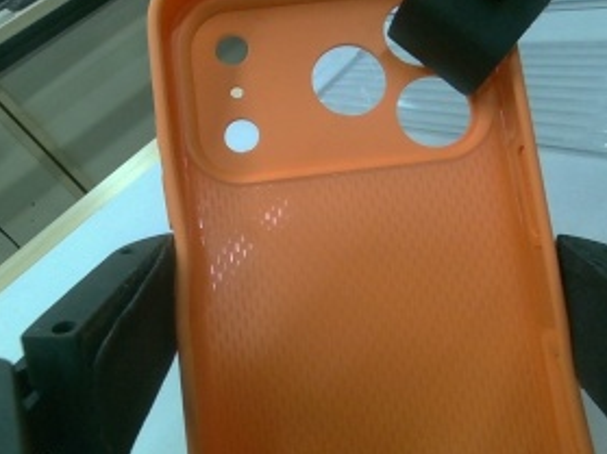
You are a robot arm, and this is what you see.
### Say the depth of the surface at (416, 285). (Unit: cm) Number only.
9.1

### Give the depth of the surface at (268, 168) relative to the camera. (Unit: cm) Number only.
9.6

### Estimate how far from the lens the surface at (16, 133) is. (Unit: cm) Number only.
129.9

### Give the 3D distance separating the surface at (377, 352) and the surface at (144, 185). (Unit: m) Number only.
0.330

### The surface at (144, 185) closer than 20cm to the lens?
no

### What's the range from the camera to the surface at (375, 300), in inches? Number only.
3.6

